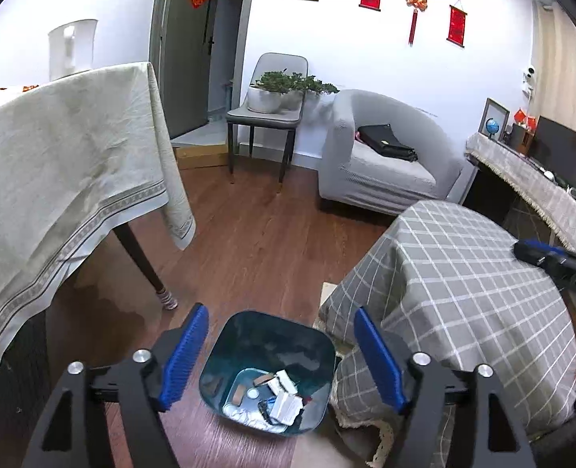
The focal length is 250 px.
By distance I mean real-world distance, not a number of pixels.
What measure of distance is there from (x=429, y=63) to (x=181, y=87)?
7.076 feet

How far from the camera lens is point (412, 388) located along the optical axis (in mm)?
65

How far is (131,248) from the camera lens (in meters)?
0.536

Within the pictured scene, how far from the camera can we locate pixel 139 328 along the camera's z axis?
2.138 feet

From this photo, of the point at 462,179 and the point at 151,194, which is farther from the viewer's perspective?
the point at 462,179

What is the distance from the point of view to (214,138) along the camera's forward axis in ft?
7.058

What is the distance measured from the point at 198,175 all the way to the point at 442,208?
4.731 feet

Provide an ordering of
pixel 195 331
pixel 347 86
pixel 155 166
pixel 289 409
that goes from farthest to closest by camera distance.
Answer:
pixel 347 86, pixel 289 409, pixel 155 166, pixel 195 331

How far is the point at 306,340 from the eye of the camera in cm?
48.2

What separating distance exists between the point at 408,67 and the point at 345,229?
121.1 centimetres

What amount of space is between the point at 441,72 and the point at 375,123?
68.6cm

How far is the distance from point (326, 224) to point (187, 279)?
731mm

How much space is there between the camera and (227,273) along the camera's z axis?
90.5cm

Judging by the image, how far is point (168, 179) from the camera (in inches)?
17.94

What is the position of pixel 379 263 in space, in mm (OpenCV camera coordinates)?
(138, 44, 349)

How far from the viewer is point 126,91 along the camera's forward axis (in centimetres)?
28.5

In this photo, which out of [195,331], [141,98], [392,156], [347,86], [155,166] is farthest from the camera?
[347,86]

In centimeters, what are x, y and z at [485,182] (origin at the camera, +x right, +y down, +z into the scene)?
(135.8, -37.0, 125.0)

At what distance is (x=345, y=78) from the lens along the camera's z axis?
1372mm

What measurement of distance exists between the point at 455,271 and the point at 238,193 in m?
1.251

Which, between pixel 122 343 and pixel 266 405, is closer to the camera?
pixel 266 405

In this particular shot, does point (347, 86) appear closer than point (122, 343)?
No

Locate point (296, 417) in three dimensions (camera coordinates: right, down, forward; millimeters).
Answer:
(24, 449, 482)
